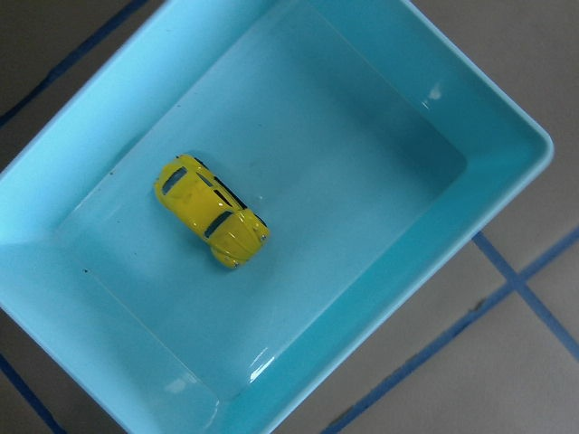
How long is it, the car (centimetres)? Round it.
11

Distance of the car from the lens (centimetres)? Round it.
34

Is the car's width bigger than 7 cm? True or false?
false

